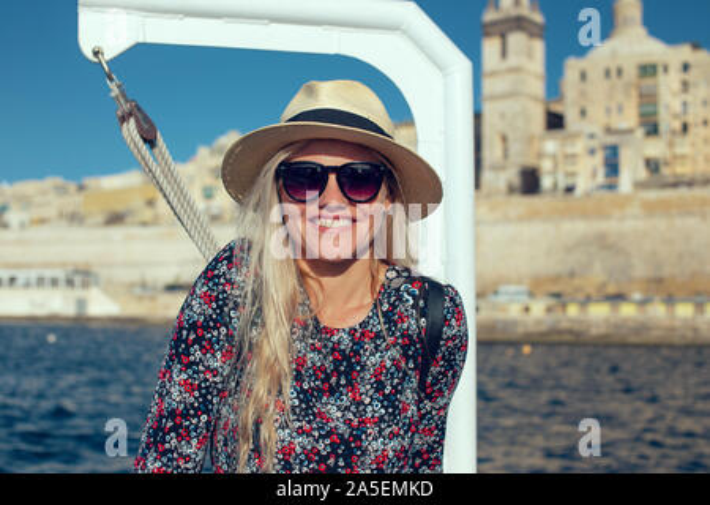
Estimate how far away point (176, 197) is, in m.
1.199
